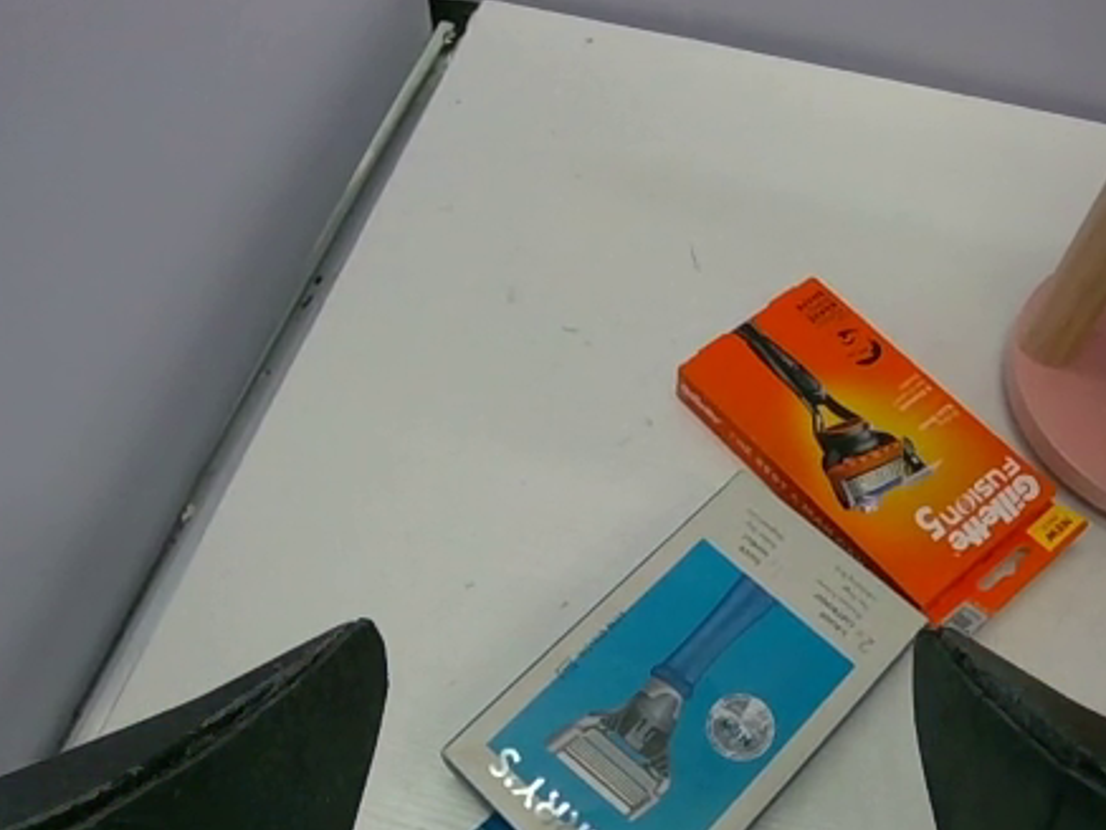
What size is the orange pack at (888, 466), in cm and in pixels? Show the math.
Actual size ≈ 19.3 cm
Opposite edges: (735, 330), (1023, 585)
Size in the image = √((1023 − 735)² + (585 − 330)²) = 385 px
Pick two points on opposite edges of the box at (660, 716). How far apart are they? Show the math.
Actual size ≈ 10.9 cm
Opposite edges: (568, 633), (762, 807)
Size in the image = √((762 − 568)² + (807 − 633)²) = 261 px
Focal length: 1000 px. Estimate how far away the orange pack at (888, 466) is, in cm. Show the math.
Depth = focal length × actual size / size in the image = 1000 × 19.3 / 385 = 50.1 cm
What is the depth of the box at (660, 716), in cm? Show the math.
Depth = focal length × actual size / size in the image = 1000 × 10.9 / 261 = 41.8 cm
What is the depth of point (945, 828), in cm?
13.3
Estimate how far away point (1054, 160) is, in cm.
62.3
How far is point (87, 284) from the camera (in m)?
0.427
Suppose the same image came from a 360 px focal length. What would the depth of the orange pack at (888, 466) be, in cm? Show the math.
Depth = focal length × actual size / size in the image = 360 × 19.3 / 385 = 18.0 cm
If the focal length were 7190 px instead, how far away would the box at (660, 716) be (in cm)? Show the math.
Depth = focal length × actual size / size in the image = 7190 × 10.9 / 261 = 300.3 cm
